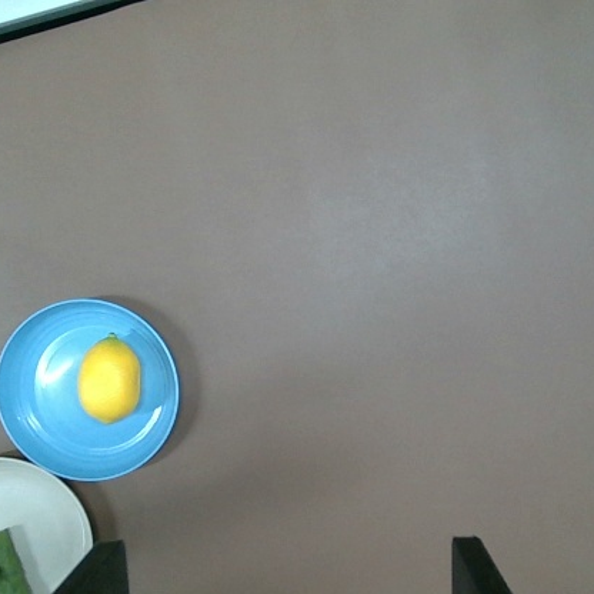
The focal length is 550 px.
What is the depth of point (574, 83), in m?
0.59
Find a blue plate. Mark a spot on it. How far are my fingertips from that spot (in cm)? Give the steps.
Where the fingertips would meet: at (291, 546), depth ≈ 16.4 cm
Blue plate: at (46, 421), depth ≈ 60.9 cm
Ahead = object depth − fingertip depth = 60.9 − 16.4 = 44.5 cm
Right of the fingertips ≈ -30.0 cm
Down from the fingertips ≈ 2.6 cm
Straight-line distance = √(ahead² + right² + down²) = √(44.5² + (-30.0)² + 2.6²) = 53.7 cm
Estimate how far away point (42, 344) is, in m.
0.60
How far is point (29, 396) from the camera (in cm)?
60.5
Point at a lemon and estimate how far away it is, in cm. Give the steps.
Position in the image: (110, 370)
Edge pixels: (108, 337), (108, 423)
Apparent span = 423 − 337 = 86 px
Real span ≈ 8.8 cm
Distance from the camera = focal length × real span ÷ apparent span = 550 × 8.8 ÷ 86 = 56.3 cm
